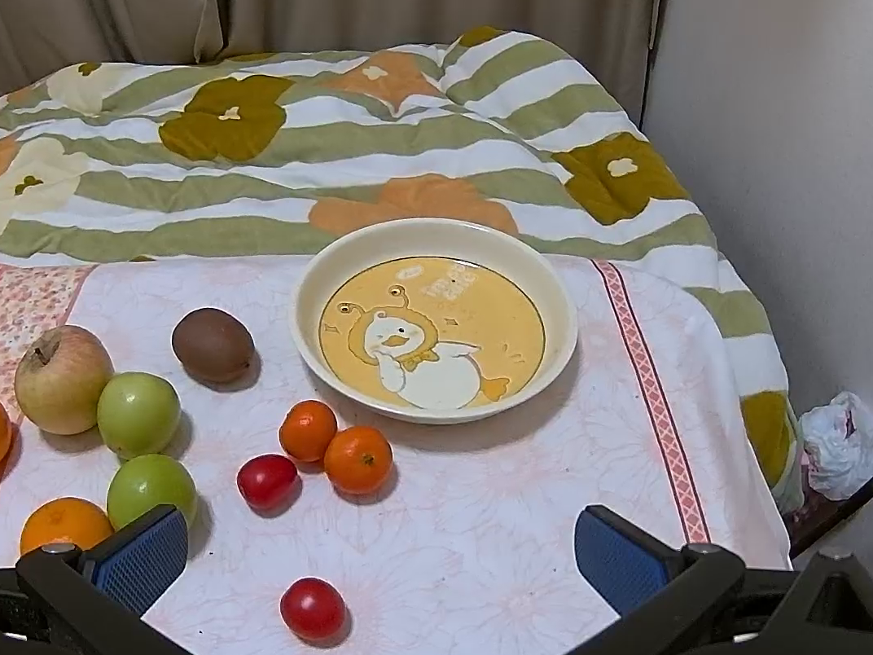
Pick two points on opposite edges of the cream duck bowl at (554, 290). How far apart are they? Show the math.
Actual size ≈ 19.0 cm
Opposite edges: (294, 308), (577, 335)
Size in the image = √((577 - 294)² + (335 - 308)²) = 284 px
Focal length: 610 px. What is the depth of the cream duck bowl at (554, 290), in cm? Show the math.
Distance from the camera = focal length × actual size / size in the image = 610 × 19.0 / 284 = 40.8 cm
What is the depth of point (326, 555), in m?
0.322
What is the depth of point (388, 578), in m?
0.312
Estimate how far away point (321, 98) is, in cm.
94.3
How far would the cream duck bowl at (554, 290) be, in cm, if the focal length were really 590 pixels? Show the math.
Distance from the camera = focal length × actual size / size in the image = 590 × 19.0 / 284 = 39.5 cm
